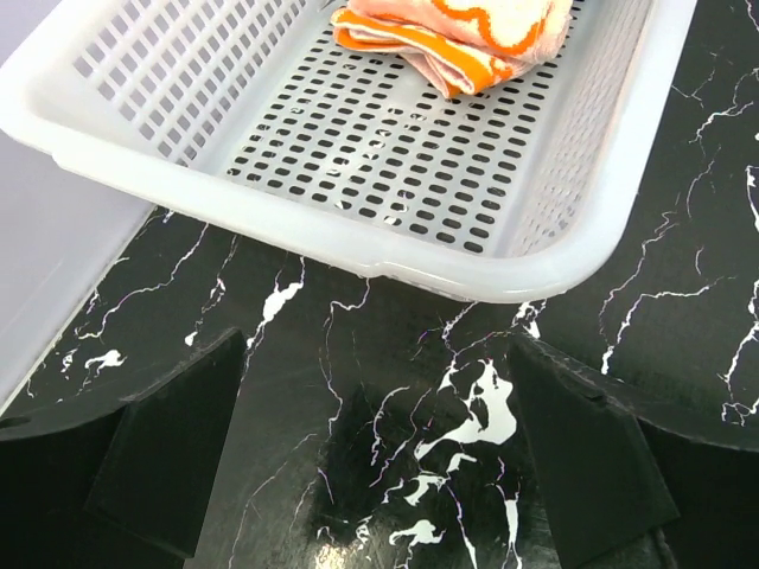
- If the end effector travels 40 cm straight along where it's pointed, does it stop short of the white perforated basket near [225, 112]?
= No
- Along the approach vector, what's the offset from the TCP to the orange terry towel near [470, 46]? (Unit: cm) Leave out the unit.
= 20
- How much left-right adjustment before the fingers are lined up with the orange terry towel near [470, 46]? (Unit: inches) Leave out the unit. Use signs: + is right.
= +2
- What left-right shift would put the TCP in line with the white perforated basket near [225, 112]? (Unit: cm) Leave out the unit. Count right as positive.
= -10
